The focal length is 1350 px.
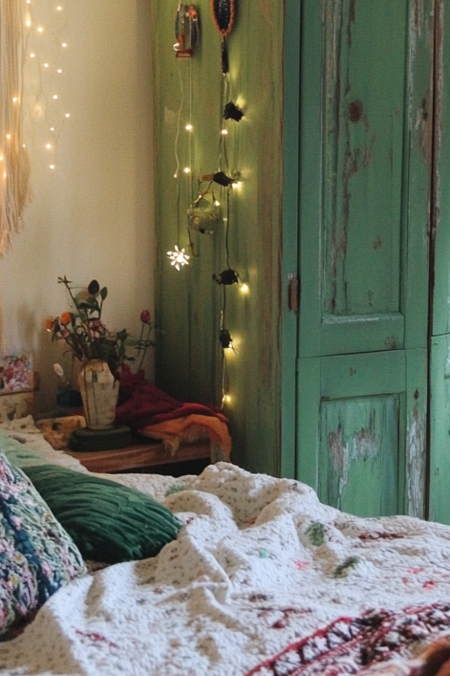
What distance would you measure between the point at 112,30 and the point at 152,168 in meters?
0.38

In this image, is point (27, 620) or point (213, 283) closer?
point (27, 620)

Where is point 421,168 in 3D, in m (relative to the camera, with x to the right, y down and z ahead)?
(0.48, -0.42, 3.32)

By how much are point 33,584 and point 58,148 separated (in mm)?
1553

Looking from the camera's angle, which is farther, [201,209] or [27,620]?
[201,209]

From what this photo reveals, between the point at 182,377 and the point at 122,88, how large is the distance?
30.4 inches

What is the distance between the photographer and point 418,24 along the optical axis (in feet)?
10.7

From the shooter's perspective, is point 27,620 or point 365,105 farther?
point 365,105

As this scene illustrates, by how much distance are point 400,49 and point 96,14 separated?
0.79 meters

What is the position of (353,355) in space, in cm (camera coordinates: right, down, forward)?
(31, 4, 326)

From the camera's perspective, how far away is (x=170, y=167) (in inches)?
138

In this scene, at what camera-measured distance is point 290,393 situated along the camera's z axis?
319 centimetres

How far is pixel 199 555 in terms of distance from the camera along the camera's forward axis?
7.38ft

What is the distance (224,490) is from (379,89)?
1.13 m

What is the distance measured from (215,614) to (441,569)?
1.47 feet

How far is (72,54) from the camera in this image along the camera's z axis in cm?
340

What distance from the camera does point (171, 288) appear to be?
11.7 ft

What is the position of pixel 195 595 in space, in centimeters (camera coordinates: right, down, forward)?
(-5, 40, 214)

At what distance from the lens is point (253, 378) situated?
10.8ft

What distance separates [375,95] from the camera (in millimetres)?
3219

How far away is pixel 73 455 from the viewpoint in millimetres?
3208
